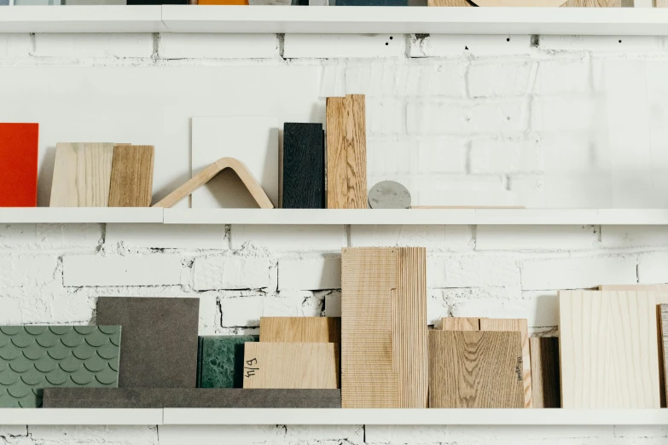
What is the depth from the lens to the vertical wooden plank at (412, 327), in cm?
127.0
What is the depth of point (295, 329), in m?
1.31
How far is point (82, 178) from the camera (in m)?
1.33
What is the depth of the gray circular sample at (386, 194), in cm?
131.7
